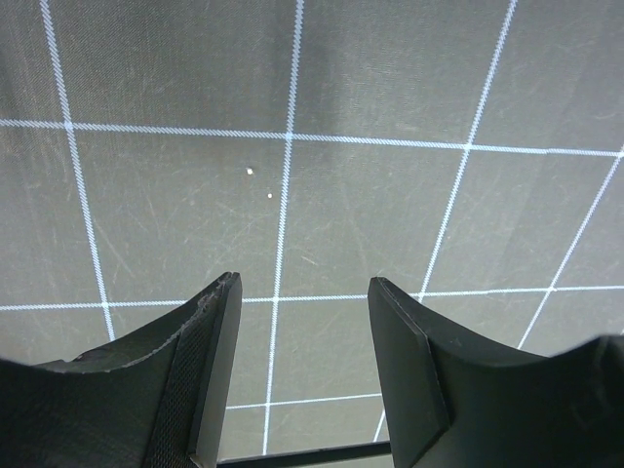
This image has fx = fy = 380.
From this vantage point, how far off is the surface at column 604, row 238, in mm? 277
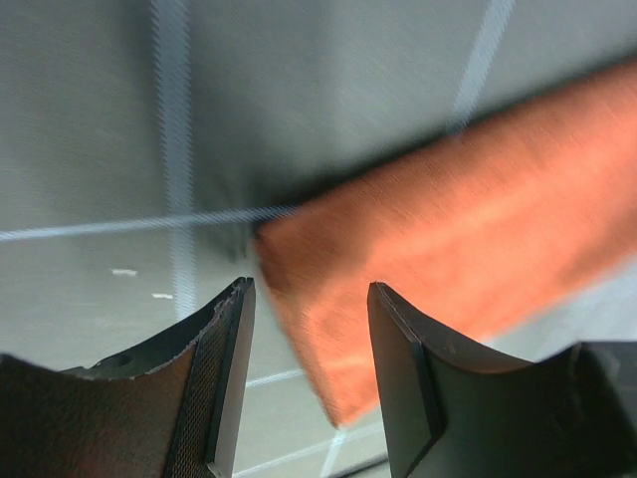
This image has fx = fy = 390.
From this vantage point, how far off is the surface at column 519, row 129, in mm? 157
